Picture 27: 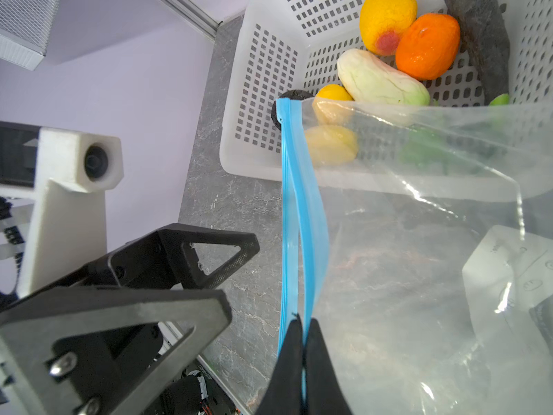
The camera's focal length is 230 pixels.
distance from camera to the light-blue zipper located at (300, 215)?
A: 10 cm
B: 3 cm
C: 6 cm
A: 10 cm
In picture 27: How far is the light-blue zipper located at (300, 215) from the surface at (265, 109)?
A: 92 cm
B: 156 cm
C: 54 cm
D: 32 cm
D: 32 cm
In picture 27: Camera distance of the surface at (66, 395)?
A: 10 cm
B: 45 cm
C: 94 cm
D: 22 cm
A: 10 cm
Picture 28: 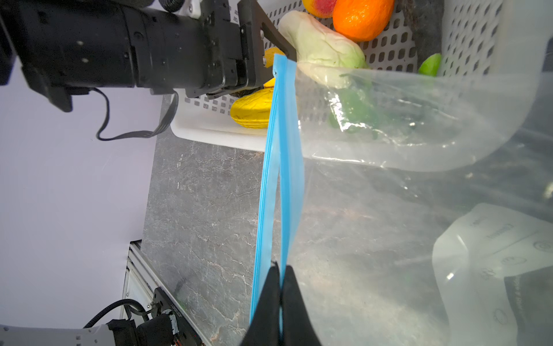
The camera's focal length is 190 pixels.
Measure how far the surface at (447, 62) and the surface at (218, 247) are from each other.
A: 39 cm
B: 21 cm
A: 39 cm
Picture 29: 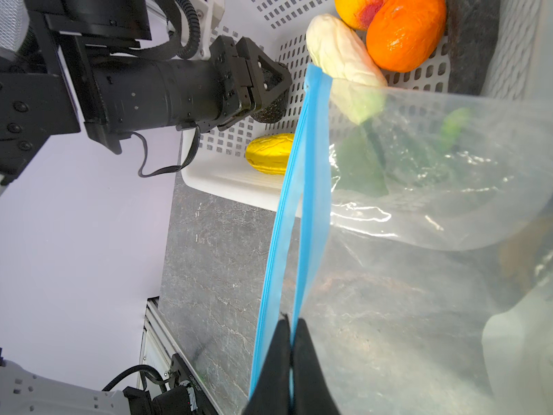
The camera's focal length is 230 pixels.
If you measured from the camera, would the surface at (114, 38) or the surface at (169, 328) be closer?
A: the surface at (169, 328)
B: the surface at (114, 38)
B: the surface at (114, 38)
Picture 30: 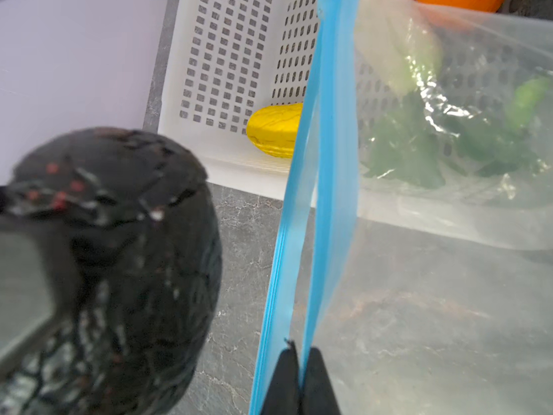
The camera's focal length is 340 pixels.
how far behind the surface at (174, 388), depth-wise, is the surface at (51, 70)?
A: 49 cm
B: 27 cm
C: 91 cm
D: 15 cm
A: 49 cm
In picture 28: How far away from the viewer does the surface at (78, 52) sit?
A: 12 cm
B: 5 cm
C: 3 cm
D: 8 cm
A: 12 cm
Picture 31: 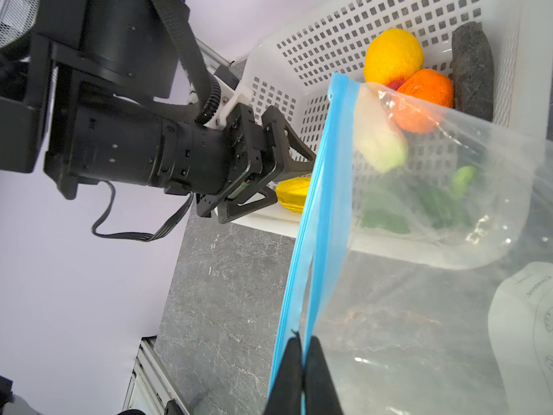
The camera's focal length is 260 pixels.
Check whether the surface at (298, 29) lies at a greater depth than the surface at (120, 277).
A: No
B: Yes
A: No
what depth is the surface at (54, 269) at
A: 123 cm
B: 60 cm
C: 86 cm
B: 60 cm
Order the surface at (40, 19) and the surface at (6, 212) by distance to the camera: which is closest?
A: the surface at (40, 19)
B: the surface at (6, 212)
A: the surface at (40, 19)
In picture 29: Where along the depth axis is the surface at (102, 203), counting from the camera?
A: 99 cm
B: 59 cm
B: 59 cm
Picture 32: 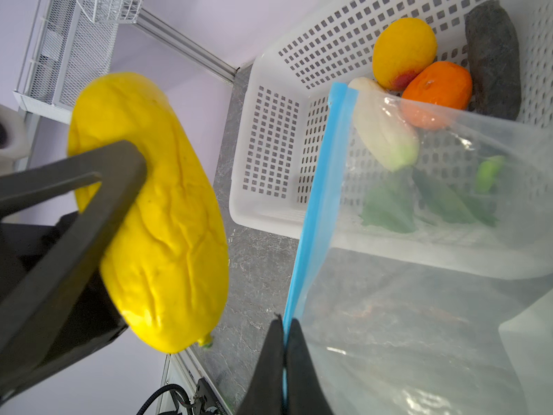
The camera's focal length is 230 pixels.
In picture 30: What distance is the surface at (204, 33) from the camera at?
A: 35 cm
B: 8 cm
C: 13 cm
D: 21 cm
A: 35 cm
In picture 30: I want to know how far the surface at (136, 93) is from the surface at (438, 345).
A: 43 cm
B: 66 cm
B: 66 cm
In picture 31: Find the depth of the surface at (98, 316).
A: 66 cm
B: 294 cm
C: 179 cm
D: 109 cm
A: 66 cm
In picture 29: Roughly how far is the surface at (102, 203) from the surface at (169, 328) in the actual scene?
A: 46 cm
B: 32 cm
B: 32 cm
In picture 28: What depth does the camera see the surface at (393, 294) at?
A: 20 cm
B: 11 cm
A: 20 cm
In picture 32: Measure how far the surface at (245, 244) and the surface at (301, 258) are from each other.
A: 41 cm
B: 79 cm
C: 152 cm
A: 41 cm
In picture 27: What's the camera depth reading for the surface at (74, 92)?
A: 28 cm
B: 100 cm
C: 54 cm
C: 54 cm
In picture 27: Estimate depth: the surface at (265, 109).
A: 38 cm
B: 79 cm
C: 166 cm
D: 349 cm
A: 38 cm
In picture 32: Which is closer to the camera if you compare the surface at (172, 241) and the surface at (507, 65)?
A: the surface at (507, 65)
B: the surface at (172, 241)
B: the surface at (172, 241)
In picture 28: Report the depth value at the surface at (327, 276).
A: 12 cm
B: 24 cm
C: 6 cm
B: 24 cm
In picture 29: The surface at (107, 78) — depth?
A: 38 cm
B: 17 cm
B: 17 cm
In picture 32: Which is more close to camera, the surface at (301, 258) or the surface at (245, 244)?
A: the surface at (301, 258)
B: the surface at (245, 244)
A: the surface at (301, 258)
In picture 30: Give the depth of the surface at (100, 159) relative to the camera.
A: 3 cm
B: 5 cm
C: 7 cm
C: 7 cm
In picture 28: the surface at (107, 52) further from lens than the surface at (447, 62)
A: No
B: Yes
A: No
